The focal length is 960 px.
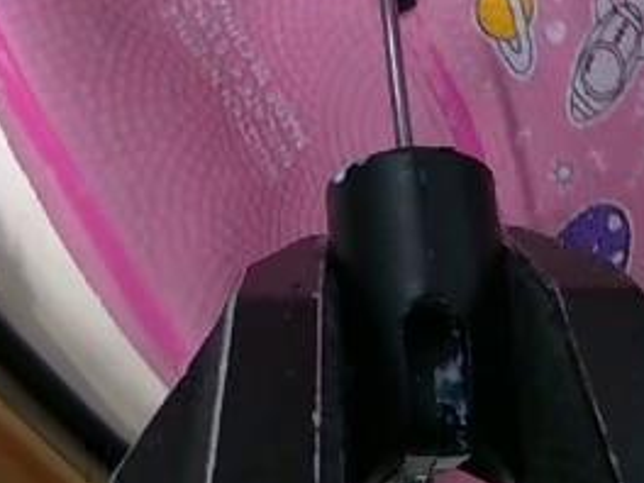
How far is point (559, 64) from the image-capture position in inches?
5.44

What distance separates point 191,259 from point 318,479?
0.245ft

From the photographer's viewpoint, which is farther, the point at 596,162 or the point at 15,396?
the point at 15,396

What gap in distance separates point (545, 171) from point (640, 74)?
0.075 ft

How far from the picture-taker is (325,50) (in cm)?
14.8

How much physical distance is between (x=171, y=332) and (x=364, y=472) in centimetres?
5.3

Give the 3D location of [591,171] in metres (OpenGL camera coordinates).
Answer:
(0.038, 0.010, -0.136)

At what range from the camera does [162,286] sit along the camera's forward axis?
13.5 centimetres

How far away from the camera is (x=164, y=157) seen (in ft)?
0.44

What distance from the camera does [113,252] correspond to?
133mm

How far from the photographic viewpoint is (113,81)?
12.9cm

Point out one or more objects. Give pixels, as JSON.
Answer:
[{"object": "thin needle", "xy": [393, 52]}]

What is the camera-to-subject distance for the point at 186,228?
13.5 cm

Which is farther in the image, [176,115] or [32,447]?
[32,447]

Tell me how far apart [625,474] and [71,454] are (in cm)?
15.2

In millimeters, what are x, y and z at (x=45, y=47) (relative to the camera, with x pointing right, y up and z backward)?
(-36, 25, -122)

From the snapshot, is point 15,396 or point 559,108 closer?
point 559,108

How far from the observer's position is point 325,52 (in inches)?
5.84
